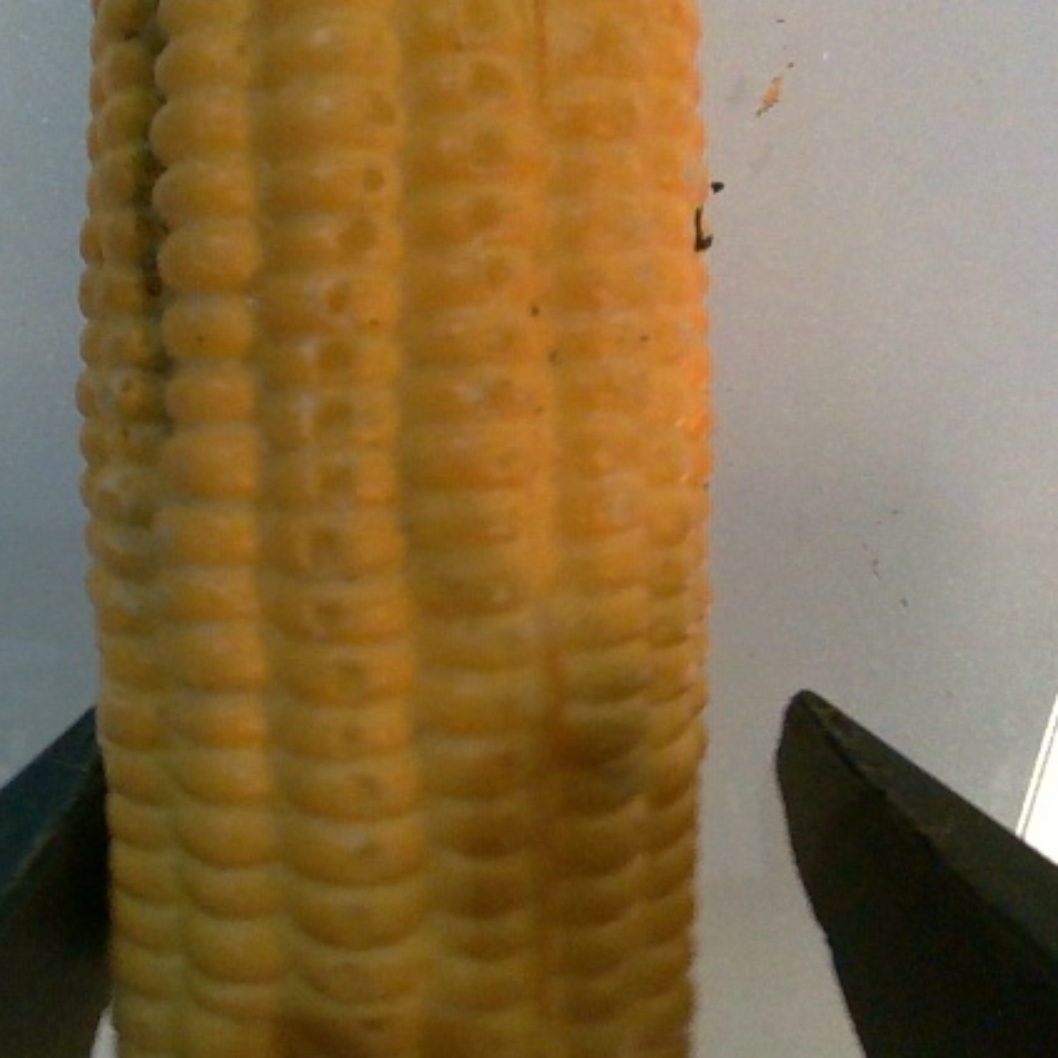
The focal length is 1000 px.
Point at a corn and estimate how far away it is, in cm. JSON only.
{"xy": [393, 388], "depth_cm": 6.2}
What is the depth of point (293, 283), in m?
0.06
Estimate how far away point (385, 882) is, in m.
0.06
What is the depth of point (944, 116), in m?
0.10
